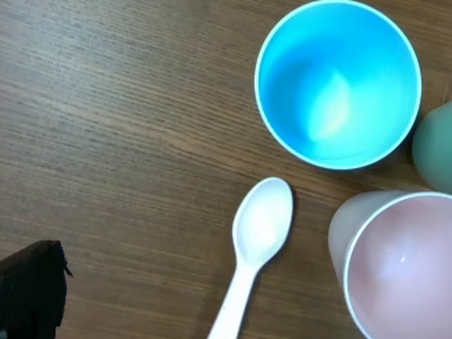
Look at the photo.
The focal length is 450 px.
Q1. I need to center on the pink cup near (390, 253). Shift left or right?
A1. Right for the pink cup near (390, 253).

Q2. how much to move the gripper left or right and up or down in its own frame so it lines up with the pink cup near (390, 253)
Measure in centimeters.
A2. It's 6.3 centimeters right and 12.6 centimeters down.

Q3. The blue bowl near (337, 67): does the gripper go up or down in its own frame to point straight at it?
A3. Go down.

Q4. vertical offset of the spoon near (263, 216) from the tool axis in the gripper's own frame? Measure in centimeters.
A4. The gripper should go 10.6 centimeters down.

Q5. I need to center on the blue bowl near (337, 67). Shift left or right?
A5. Right for the blue bowl near (337, 67).

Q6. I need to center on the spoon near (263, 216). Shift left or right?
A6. Left for the spoon near (263, 216).

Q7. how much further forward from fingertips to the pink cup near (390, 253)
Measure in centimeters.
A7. Close to 13.1 centimeters.

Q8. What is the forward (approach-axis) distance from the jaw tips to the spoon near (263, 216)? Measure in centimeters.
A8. 14.1 centimeters from the fingertips.

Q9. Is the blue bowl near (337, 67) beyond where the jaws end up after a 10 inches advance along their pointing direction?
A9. Nope

